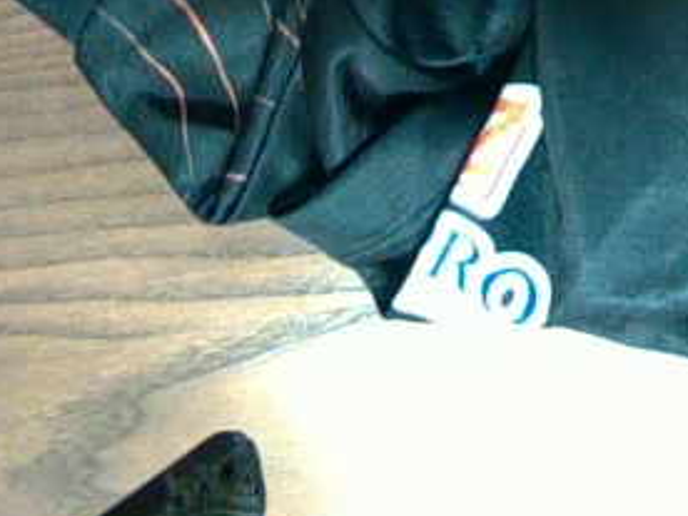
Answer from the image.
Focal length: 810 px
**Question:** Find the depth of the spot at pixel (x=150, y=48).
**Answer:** 16.8 cm, roughly.

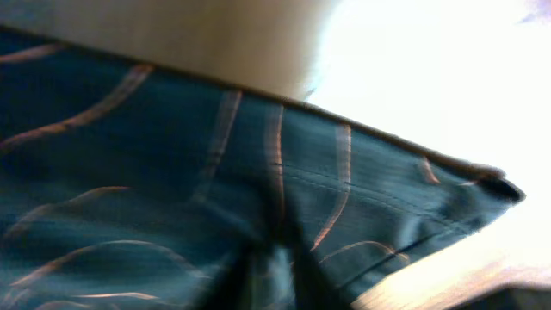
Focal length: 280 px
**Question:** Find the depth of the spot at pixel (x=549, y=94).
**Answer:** 7.8 cm, roughly.

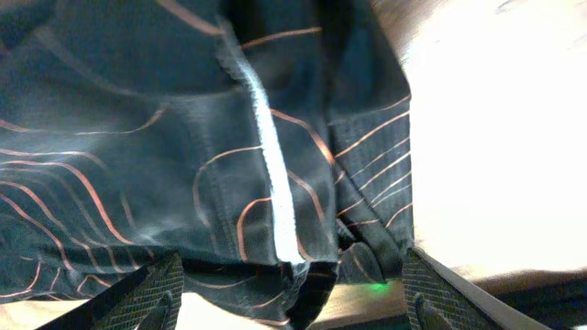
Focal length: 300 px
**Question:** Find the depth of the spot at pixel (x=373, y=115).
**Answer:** 8.9 cm, roughly.

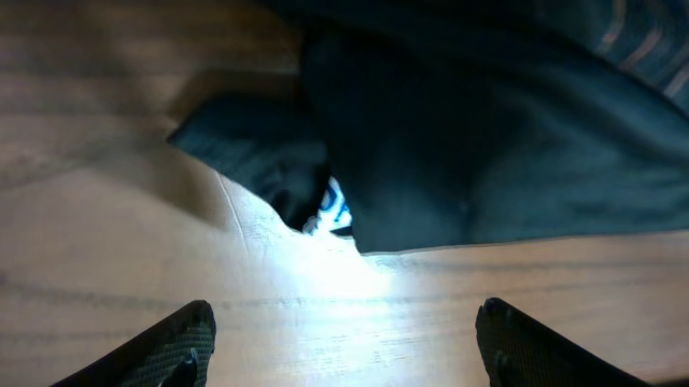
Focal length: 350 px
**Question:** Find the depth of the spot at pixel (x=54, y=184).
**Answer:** 9.8 cm, roughly.

